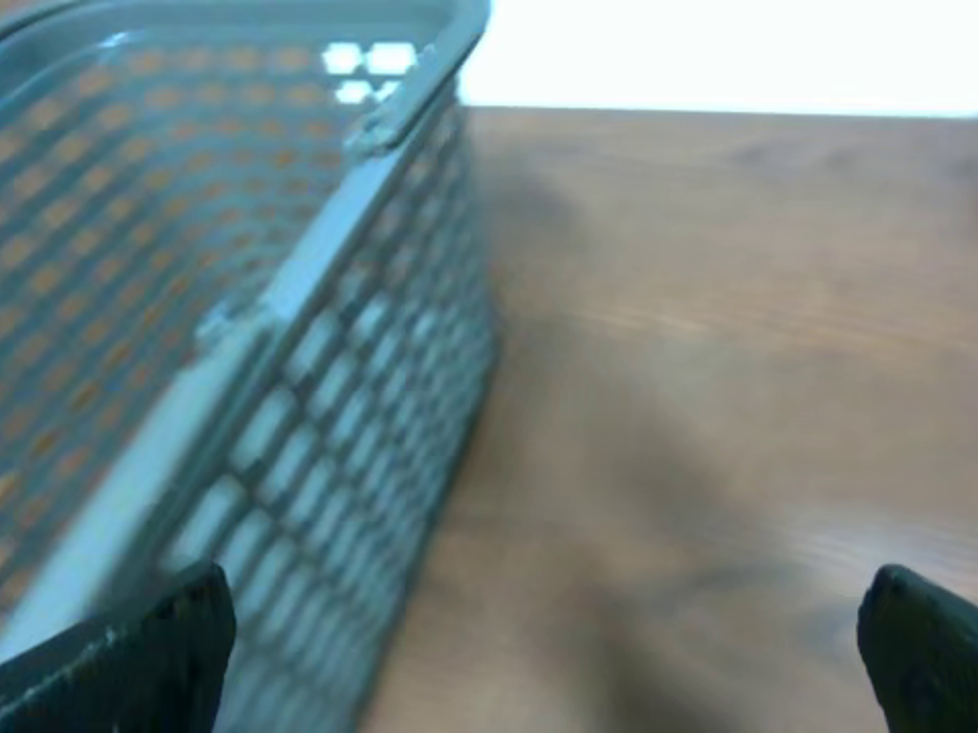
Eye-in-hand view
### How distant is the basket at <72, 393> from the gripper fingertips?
Estimated at 442 mm.

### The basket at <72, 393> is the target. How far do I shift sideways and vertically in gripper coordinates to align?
The gripper should go 300 mm to the left and 128 mm down.

